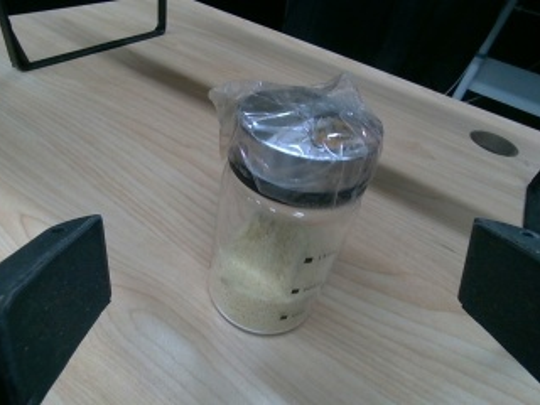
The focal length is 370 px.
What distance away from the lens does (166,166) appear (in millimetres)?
271

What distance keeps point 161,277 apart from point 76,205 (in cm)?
7.9

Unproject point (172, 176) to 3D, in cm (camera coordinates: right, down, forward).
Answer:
(-7.1, -1.9, 26.4)

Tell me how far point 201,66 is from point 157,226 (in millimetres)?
257

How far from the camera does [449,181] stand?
325 mm

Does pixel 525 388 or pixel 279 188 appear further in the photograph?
pixel 525 388

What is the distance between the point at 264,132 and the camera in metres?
0.122

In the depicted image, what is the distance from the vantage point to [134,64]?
38.8cm

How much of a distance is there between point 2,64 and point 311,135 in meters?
0.370

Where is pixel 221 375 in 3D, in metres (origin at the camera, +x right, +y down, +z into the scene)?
(-0.022, 0.079, 0.166)

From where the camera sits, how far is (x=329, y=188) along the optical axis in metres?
0.121

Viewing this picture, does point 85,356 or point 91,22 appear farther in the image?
point 91,22

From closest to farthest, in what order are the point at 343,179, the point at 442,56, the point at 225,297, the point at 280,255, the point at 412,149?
the point at 343,179, the point at 280,255, the point at 225,297, the point at 412,149, the point at 442,56

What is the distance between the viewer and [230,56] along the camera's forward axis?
0.449m

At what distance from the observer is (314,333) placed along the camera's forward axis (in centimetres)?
19.1

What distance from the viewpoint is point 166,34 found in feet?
1.543

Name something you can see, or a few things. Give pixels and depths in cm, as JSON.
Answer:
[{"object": "jar", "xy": [286, 228], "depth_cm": 13.3}]

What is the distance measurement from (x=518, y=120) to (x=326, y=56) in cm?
154.4
